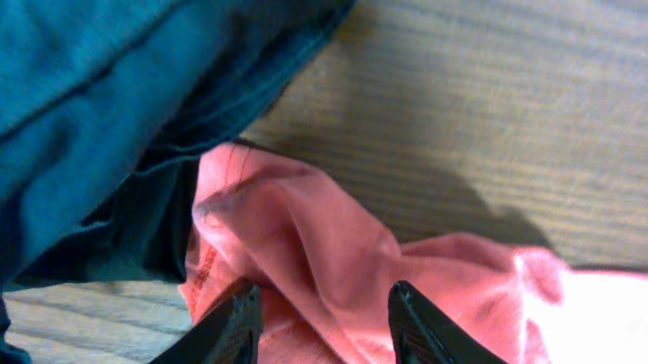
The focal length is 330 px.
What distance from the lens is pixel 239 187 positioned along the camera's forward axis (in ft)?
0.454

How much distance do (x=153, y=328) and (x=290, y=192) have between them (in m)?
0.088

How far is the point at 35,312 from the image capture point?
0.141m

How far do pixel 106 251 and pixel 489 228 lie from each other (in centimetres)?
15.7

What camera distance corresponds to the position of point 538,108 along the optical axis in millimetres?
159

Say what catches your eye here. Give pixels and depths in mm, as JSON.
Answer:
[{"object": "jeans", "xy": [91, 91], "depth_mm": 55}]

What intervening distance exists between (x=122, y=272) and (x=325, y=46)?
0.129 m

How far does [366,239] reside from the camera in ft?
0.424

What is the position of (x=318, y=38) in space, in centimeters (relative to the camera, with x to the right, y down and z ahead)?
(-0.3, -5.7, 13.0)

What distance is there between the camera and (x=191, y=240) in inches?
5.53

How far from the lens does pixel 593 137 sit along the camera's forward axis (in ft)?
0.520

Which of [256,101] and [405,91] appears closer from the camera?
[256,101]

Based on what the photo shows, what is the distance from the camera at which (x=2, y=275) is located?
63mm

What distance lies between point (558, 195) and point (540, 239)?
0.075ft

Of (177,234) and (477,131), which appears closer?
(177,234)

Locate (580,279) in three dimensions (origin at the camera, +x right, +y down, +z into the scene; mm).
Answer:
(117, 45, 150)

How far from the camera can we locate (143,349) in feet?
0.462
